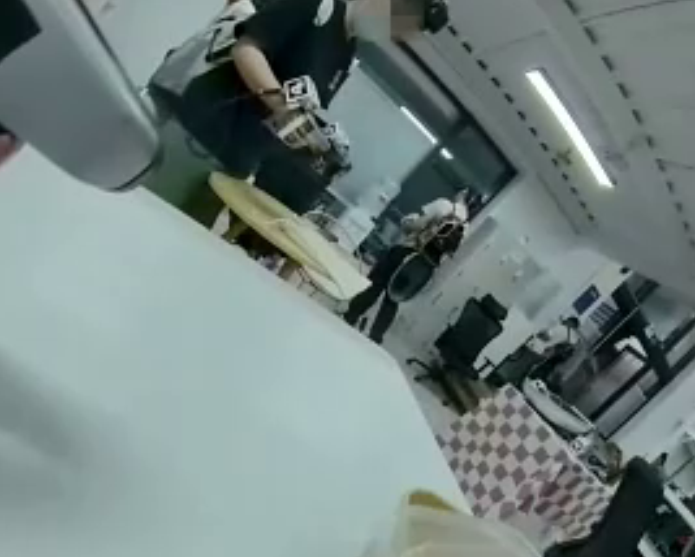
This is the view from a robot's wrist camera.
Could you figure out which of point (477, 58) and point (550, 540) is farther away? Tell me briefly. Looks like point (477, 58).
camera to point (576, 529) distance pls
[metres] Tell me briefly. About 1.47 m from the camera.
Estimate how far point (477, 58) lies from point (571, 433) in the physical scene. [metres] Answer in a sentence. My estimate is 4.08 m.
